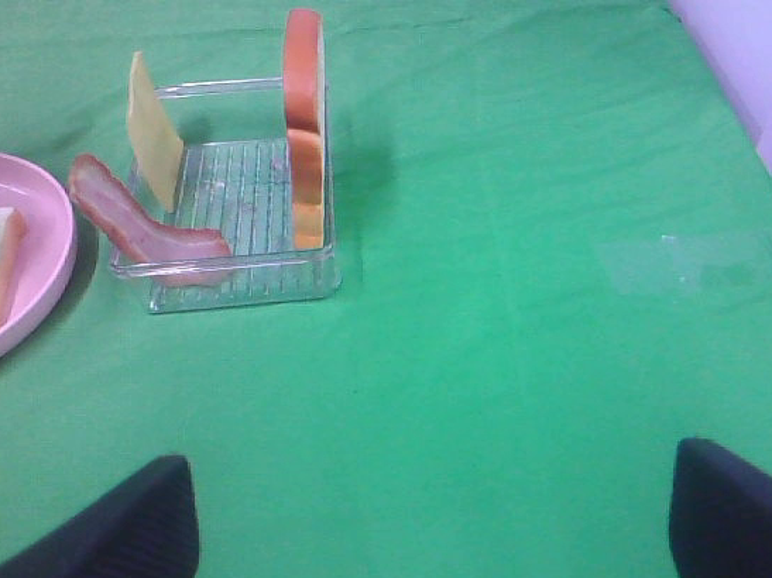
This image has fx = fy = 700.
Forward distance along the approach axis, fingertips to the pink meat strip at pixel x=103, y=198, in millimeters? A rough figure will do.
Answer: 317
Compared with the jaws, is the pink meat strip at pixel x=103, y=198 on the left or the right?
Answer: left
